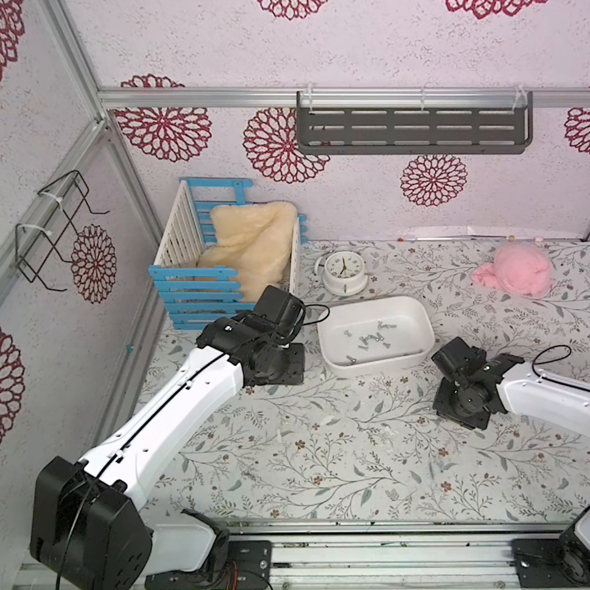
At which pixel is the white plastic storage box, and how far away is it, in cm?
(356, 337), 104.2 cm
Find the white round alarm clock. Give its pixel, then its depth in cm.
(341, 272), 111.5 cm
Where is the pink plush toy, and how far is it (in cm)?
(521, 268), 107.3 cm
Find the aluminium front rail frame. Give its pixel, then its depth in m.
(423, 564), 0.767 m
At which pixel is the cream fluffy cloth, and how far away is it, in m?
(256, 240), 1.111 m
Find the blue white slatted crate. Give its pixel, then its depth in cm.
(190, 292), 110.4 cm
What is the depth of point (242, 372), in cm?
55.0
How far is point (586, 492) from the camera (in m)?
0.83
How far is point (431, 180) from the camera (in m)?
1.16
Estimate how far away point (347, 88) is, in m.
0.95
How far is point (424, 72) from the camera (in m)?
0.93
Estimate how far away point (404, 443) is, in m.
0.89
